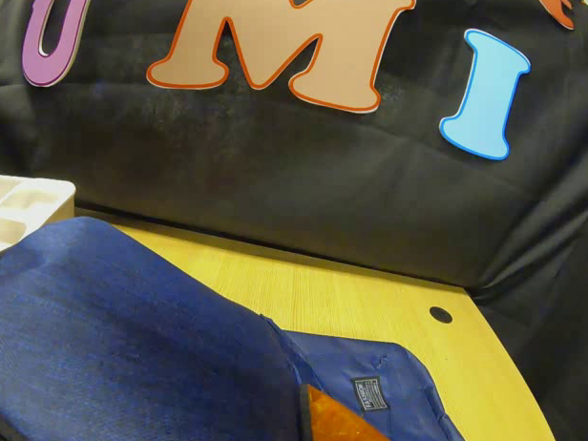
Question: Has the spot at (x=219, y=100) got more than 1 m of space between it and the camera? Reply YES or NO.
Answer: NO

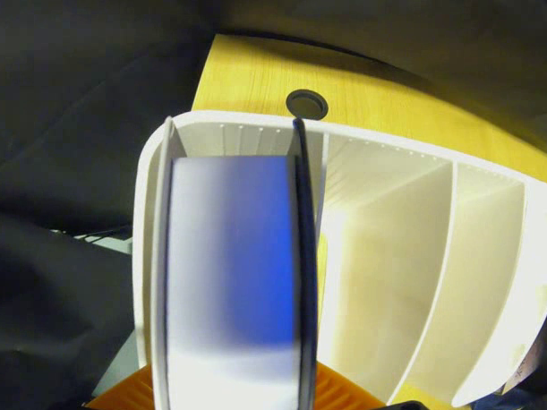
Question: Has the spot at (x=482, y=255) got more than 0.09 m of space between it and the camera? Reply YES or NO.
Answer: YES

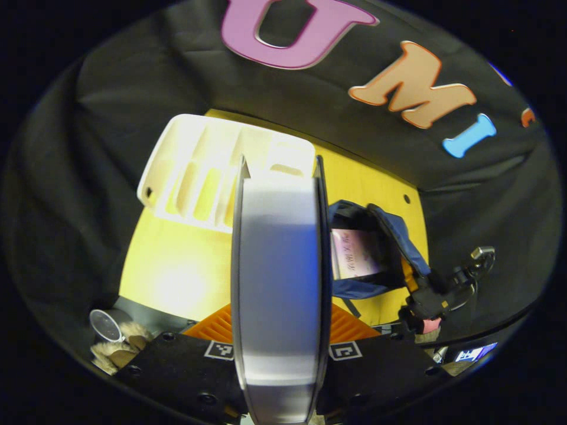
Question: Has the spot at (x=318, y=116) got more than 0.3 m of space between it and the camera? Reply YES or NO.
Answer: YES

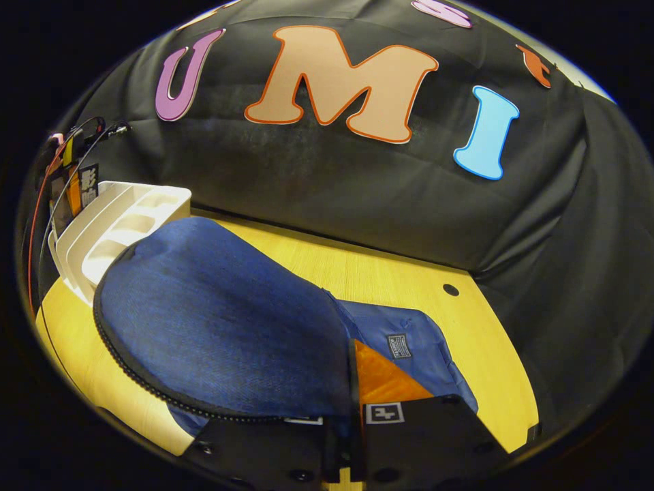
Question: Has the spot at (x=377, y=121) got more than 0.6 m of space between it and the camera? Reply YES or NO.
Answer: NO

